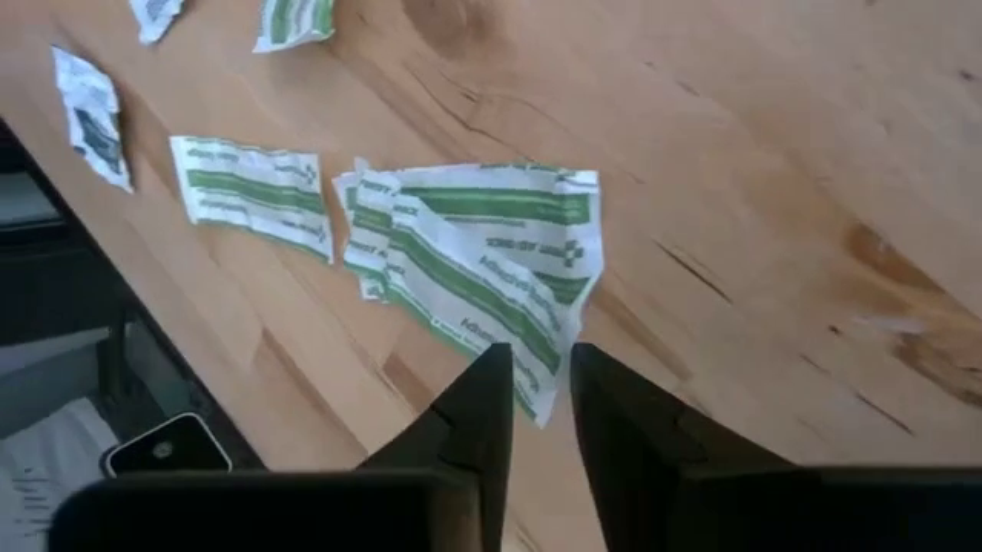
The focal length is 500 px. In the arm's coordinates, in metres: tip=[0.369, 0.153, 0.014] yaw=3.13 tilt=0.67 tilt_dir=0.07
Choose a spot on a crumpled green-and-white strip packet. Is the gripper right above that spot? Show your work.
Crumpled green-and-white strip packet: pixel (479, 252)
Where the gripper would land: (587, 331)
Error right in the picture ≈ -0.032 m
Error up in the picture ≈ 0.014 m
Picture right, in the arm's axes = (cos(yaw), sin(yaw)) = (cos(3.13), sin(3.13)) = (-1.000, 0.012)
Picture up, in the arm's axes = (-sin(yaw), cos(yaw)) = (-0.012, -1.000)
Move = error right × picture right + error up × picture up = -0.032 × (-1.000, 0.012) + 0.014 × (-0.012, -1.000) = (0.032, -0.014) m
New position = tip + move = (0.369, 0.153) + (0.032, -0.014) = (0.401, 0.139) m
Length of the move = √(0.032² + (-0.014)²) = 0.035 m
Lined up (within 0.02 m)? 0.035 ≥ 0.02, so no
